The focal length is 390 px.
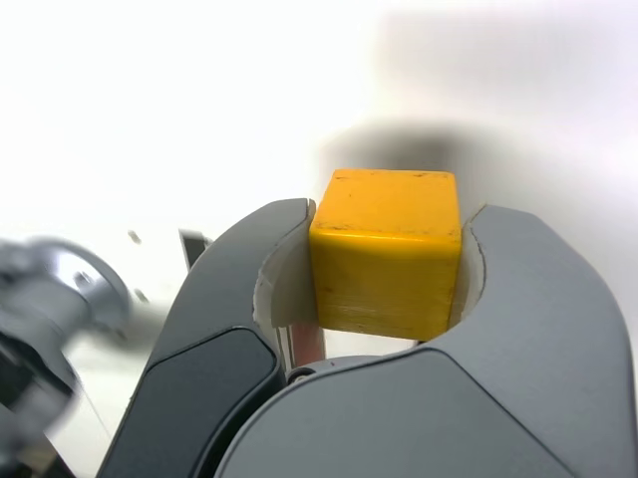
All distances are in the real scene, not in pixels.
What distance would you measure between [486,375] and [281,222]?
0.207ft

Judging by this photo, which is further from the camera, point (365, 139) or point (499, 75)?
point (365, 139)

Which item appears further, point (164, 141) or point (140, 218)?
point (140, 218)

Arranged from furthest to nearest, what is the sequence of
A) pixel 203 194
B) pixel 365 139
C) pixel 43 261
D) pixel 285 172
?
pixel 43 261 → pixel 203 194 → pixel 285 172 → pixel 365 139

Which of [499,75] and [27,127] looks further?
[27,127]

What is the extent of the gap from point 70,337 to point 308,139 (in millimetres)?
250

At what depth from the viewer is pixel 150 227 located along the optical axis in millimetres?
297

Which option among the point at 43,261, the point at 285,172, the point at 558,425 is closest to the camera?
the point at 558,425

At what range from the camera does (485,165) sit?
0.746 feet

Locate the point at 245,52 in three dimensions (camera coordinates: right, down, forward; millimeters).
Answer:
(-39, -103, 213)

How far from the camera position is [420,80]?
207 millimetres

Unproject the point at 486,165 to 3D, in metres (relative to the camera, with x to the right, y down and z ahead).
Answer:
(0.100, -0.043, 0.227)

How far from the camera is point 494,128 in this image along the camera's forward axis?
0.21m

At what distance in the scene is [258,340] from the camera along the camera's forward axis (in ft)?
0.24

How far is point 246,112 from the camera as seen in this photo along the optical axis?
23.2cm

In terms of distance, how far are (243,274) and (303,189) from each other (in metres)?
0.17

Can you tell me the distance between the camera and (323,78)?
0.21 meters

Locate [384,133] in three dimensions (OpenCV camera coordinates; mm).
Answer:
(40, -62, 227)

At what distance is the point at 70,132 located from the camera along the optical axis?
0.855ft

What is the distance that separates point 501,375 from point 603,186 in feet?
0.73

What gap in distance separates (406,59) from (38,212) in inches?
11.73

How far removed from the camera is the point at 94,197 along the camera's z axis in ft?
0.95

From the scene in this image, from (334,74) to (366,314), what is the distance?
149 mm
